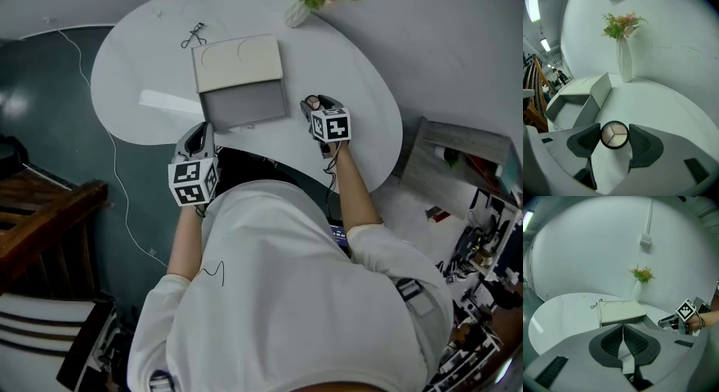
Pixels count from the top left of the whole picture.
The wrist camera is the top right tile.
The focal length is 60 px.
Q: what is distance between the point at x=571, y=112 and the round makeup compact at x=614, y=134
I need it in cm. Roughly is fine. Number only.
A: 23
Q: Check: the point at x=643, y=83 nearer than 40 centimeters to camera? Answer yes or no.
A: Yes
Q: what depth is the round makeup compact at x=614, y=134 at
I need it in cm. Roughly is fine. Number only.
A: 8
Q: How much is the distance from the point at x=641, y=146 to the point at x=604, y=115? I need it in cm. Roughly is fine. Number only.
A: 15
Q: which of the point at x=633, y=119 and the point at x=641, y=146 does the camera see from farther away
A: point at x=633, y=119
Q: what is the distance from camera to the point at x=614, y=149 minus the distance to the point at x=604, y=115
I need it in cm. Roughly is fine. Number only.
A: -11
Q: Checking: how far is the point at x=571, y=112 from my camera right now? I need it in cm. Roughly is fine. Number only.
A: 19
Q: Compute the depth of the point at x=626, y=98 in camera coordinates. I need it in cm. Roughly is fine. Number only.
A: 22
